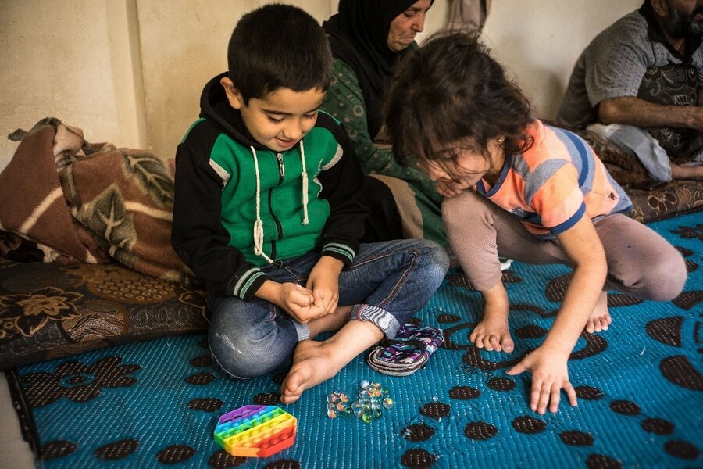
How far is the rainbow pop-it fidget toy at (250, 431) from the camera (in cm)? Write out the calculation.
Endpoints: (214, 430), (296, 432)
Actual span ≈ 13.0 cm
Span in pixels = √((296 − 214)² + (432 − 430)²) = 82 px
Focal length ≈ 600 px
Depth = focal length × actual span / span in pixels = 600 × 13.0 / 82 = 95.1 cm
